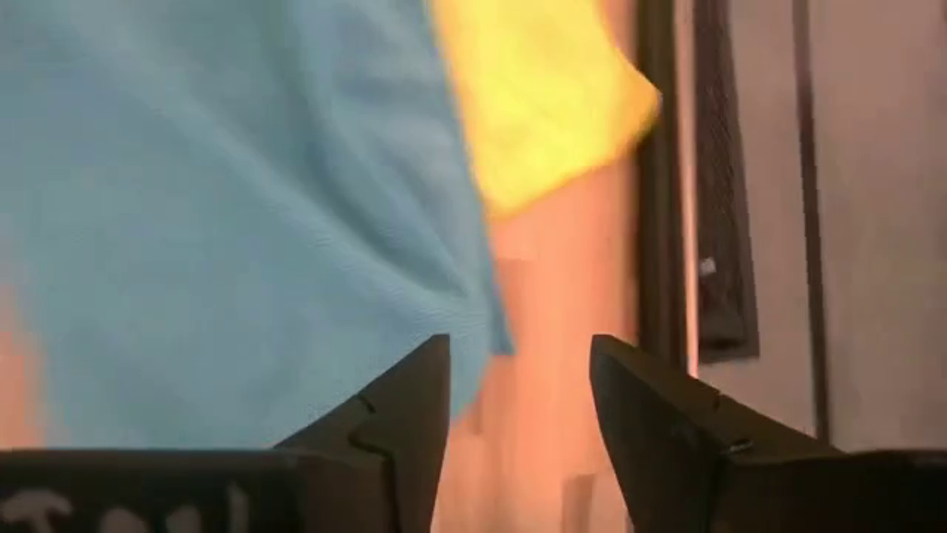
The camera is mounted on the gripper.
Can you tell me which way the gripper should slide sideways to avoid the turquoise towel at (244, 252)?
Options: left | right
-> right
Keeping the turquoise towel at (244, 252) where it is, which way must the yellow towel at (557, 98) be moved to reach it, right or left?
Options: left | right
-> left
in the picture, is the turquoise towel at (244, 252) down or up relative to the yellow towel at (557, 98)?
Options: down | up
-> down
